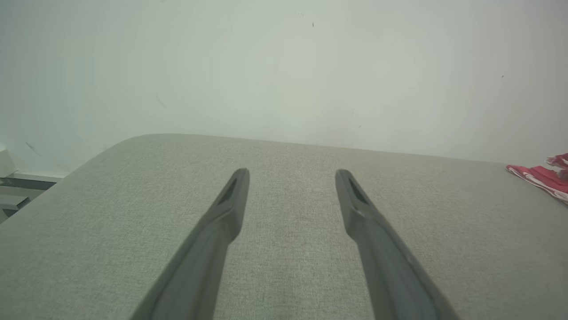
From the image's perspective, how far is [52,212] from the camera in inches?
9.95

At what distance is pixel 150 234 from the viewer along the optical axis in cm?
23.2

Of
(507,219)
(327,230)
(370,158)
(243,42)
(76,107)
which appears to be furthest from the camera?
(76,107)

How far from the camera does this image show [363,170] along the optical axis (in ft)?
1.27

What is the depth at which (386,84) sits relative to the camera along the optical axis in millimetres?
603

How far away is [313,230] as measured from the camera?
10.06 inches

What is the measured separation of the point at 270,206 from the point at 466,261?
0.24m

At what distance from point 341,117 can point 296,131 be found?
14.2 centimetres

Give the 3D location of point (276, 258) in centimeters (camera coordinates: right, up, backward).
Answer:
(-0.9, -9.1, -22.3)

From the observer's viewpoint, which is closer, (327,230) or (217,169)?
(327,230)

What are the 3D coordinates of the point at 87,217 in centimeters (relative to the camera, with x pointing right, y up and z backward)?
(-23.5, -5.7, -24.7)

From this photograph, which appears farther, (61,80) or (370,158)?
(61,80)

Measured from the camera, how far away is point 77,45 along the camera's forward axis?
527mm

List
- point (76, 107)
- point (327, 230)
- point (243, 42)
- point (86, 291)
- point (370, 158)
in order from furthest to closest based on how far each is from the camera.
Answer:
1. point (76, 107)
2. point (243, 42)
3. point (370, 158)
4. point (327, 230)
5. point (86, 291)

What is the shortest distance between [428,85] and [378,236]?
2.329ft

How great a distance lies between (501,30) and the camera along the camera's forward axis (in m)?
0.54

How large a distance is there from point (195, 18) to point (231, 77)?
0.16 meters

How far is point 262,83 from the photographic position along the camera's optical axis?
0.59 m

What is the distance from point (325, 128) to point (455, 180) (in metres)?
0.36

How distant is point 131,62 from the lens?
55.4 centimetres

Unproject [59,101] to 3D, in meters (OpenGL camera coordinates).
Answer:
(-0.660, 0.200, -0.593)

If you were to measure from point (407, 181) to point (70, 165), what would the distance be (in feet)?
3.27
